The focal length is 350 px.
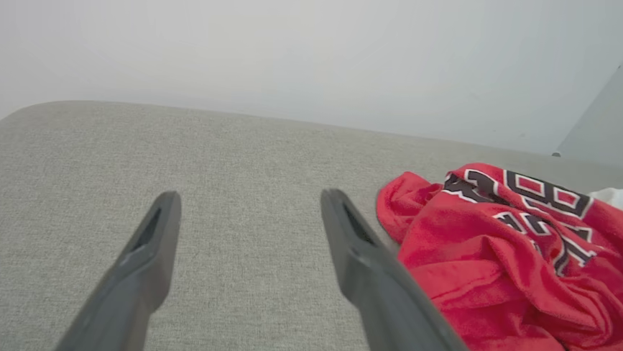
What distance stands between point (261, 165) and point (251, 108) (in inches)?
10.81

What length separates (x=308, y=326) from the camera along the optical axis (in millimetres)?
256

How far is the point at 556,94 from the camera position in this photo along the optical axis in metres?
0.760

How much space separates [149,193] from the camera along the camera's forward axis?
1.045ft

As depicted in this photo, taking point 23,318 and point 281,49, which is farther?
point 281,49

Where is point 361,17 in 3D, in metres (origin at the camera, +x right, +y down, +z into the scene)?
(0.079, -0.253, 0.568)

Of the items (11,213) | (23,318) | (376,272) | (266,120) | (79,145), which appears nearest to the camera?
(376,272)

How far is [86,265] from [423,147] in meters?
0.424

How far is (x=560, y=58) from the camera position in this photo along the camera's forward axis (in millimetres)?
704

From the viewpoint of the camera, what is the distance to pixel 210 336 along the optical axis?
232mm

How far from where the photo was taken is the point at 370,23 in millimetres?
578

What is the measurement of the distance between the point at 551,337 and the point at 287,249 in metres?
0.192

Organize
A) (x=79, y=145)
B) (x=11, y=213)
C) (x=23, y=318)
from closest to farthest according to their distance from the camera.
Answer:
(x=23, y=318)
(x=11, y=213)
(x=79, y=145)

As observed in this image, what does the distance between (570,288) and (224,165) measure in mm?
303

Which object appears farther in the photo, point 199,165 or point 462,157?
point 462,157

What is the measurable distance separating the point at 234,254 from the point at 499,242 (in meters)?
0.191

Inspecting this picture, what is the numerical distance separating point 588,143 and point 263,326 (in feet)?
3.149

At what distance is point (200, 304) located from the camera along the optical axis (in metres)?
0.246

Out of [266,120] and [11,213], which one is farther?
[266,120]

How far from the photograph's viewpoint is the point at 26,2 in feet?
1.436

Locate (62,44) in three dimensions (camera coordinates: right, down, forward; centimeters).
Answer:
(-39.4, -20.8, 48.8)

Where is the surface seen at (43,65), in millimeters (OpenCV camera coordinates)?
(-438, -178, 501)

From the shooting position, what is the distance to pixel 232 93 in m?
0.607
